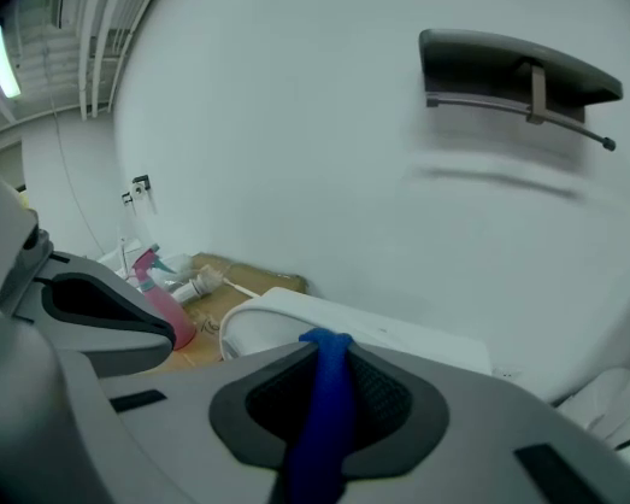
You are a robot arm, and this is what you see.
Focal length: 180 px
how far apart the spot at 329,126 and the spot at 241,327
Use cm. 35.4 cm
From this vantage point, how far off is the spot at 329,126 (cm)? 30.0 cm
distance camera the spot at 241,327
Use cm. 19.5 cm
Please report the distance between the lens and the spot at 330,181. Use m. 0.345 m
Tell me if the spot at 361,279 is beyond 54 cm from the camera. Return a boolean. false
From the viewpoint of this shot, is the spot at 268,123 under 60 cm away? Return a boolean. true
